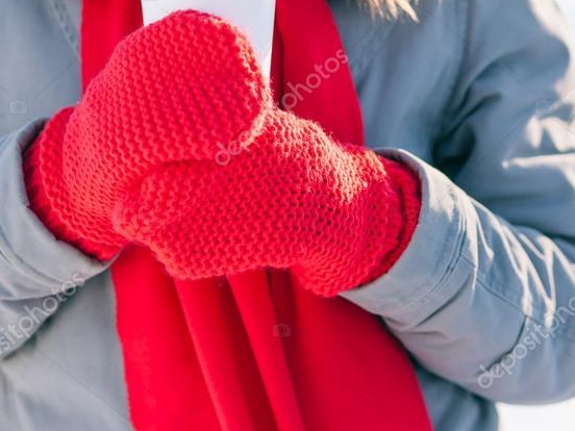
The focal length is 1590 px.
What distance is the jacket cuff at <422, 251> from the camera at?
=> 101.4 cm.
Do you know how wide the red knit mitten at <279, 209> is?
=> 9.2 cm.
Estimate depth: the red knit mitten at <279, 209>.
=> 93.8 cm.
